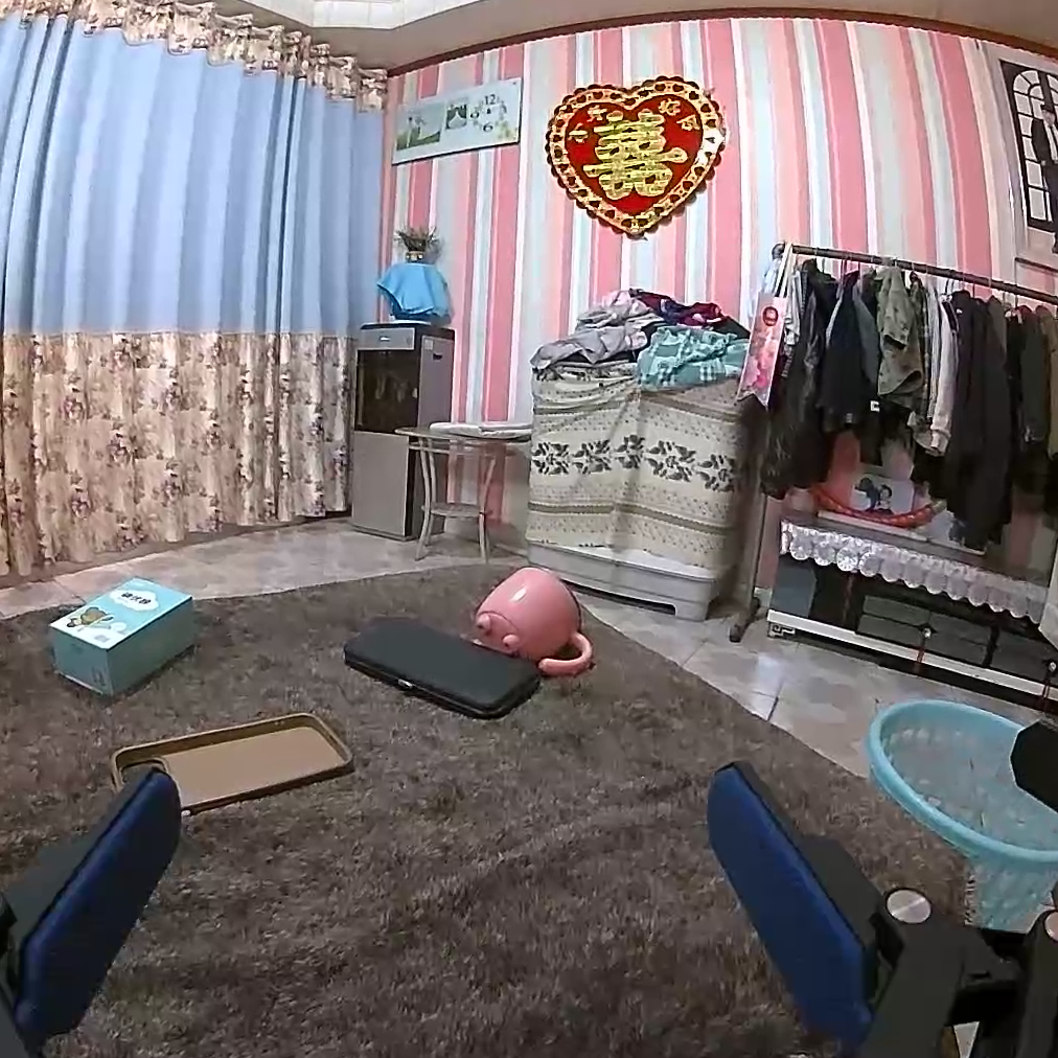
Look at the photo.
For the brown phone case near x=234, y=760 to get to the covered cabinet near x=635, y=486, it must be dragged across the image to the right.
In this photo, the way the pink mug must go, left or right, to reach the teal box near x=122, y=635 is left.
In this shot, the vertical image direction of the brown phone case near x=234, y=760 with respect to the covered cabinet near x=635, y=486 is down.
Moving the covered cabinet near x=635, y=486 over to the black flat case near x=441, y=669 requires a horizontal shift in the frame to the left.
